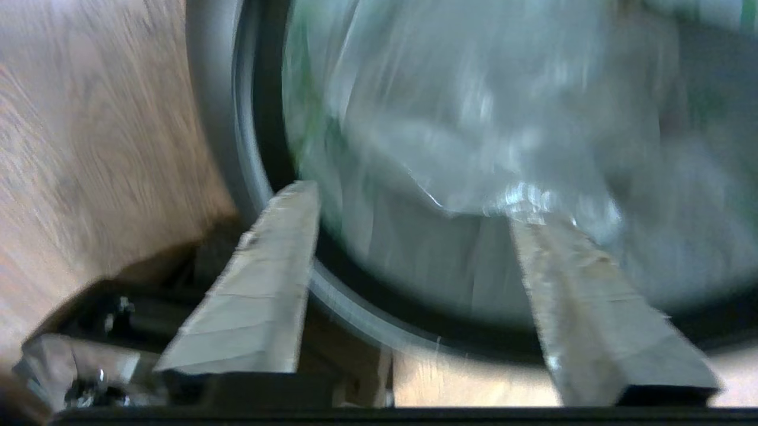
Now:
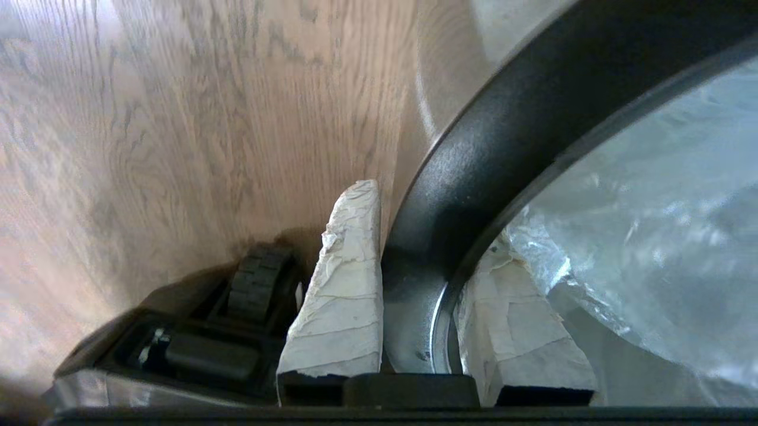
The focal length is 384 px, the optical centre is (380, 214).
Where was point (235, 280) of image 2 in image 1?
[202, 253]
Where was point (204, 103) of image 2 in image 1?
[163, 75]
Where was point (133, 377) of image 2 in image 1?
[100, 342]
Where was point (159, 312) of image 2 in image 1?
[125, 281]
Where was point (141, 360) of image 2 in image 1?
[107, 327]
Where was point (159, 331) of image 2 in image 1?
[123, 300]
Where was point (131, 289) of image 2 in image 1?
[103, 266]
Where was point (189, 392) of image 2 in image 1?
[153, 355]
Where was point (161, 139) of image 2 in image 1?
[123, 113]
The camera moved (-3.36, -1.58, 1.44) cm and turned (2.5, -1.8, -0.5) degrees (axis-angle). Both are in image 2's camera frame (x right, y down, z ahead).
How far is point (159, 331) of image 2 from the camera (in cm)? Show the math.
In image 1: (123, 300)
Lens distortion: small
With the camera's turn undone = (123, 300) rotated by (-2.5, 1.8, 0.5) degrees = (137, 314)
Parallax in x = 137 - 159 = -22 px
Pixels from centre = 137 - 380 = -243 px
Depth = (focal length · move right - pixels from centre · move ahead) / parallax = (384 · (-3.36) - (-243) · 1.44) / (-22) = (-1290.24 - (-349.92)) / (-22) = -940.32 / (-22) = 42.7 cm
